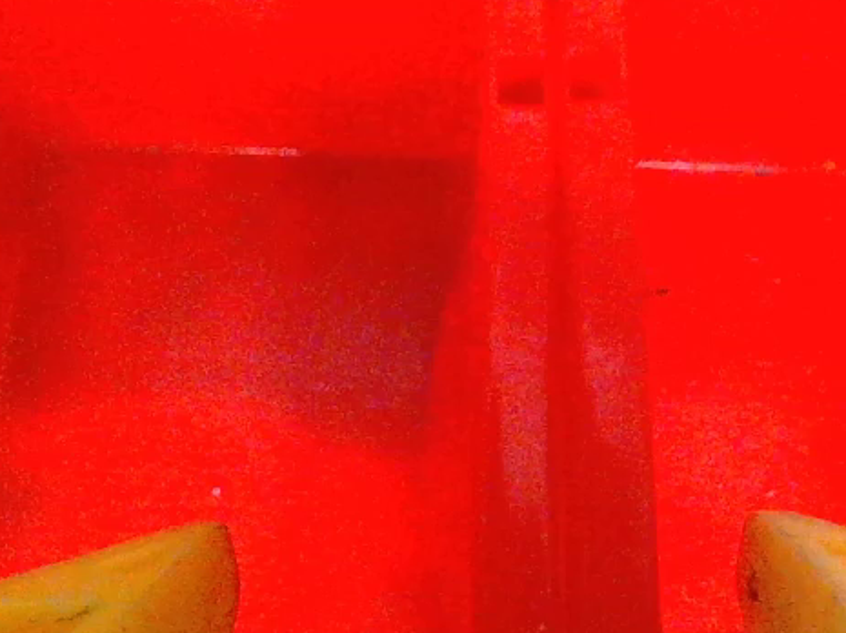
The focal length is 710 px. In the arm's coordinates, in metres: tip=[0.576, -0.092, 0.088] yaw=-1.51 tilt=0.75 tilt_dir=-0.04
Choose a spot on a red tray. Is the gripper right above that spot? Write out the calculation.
Red tray: at (304, 311)
Where the gripper would land: (487, 553)
Offset right in the picture ≈ -0.036 m
Offset up in the picture ≈ 0.049 m
Picture right, in the arm's axes = (cos(yaw), sin(yaw)) = (cos(-1.51), sin(-1.51)) = (0.061, -0.998)
Picture up, in the arm's axes = (-sin(yaw), cos(yaw)) = (0.998, 0.061)
Move = offset right × picture right + offset up × picture up = -0.036 × (0.061, -0.998) + 0.049 × (0.998, 0.061) = (0.047, 0.039) m
New position = tip + move = (0.576, -0.092) + (0.047, 0.039) = (0.623, -0.053) m
Length of the move = √(0.047² + 0.039²) = 0.061 m
Lined up (within 0.02 m)? 0.061 ≥ 0.02, so no
